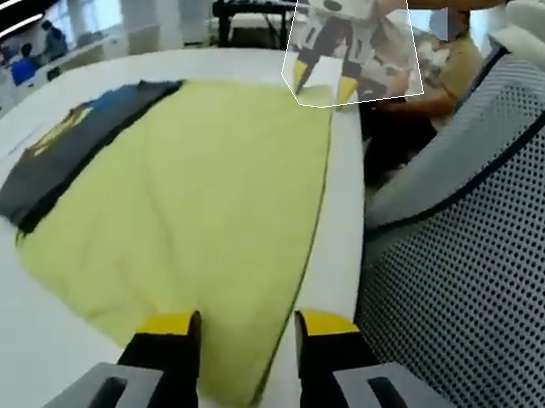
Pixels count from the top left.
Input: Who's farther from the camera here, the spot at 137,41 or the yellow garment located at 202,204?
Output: the spot at 137,41
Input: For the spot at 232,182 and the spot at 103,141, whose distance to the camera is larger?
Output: the spot at 103,141
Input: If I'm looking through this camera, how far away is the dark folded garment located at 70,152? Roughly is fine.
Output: 22 centimeters
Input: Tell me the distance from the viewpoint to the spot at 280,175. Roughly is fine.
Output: 20 centimeters
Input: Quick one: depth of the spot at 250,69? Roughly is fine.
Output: 41 centimeters
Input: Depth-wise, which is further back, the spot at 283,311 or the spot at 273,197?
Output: the spot at 273,197
